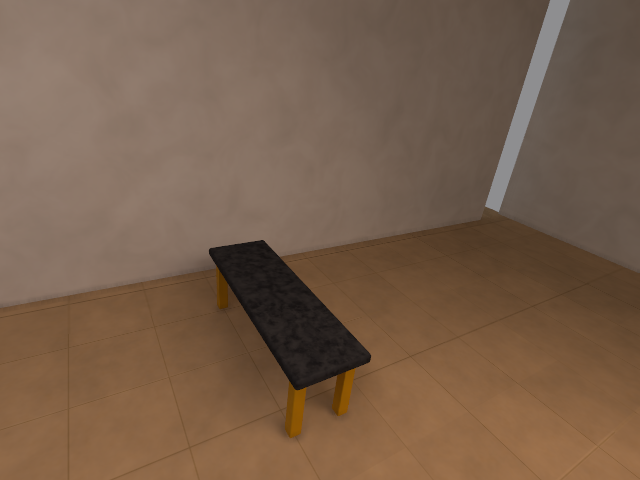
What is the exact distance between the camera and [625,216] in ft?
13.86

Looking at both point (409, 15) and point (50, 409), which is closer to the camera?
point (50, 409)

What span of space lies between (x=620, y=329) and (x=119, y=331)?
3975 mm

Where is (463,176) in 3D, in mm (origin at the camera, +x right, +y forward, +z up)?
(1799, 4633, 796)

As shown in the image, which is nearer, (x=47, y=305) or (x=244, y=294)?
(x=244, y=294)

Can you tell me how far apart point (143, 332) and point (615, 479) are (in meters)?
2.87

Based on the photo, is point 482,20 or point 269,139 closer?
point 269,139

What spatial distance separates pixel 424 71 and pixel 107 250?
10.696 ft

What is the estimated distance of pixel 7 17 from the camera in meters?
2.01

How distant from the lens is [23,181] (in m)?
2.36

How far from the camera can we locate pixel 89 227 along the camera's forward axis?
105.16 inches

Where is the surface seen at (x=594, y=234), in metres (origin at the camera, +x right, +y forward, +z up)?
(3.356, 4.518, 0.067)

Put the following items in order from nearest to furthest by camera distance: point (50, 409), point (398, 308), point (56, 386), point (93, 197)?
point (50, 409) < point (56, 386) < point (93, 197) < point (398, 308)

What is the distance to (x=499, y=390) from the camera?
7.822ft

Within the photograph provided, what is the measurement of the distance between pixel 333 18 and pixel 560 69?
10.898ft

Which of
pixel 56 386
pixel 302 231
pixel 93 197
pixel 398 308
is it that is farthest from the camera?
pixel 302 231

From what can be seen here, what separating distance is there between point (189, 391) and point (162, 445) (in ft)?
1.10

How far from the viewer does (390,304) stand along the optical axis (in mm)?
3129

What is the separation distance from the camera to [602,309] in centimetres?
340.9

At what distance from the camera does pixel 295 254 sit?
3752 mm

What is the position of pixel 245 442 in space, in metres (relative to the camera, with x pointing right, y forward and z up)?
(-0.381, 1.888, -1.035)

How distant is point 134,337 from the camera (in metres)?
2.47

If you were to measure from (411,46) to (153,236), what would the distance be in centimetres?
284.1
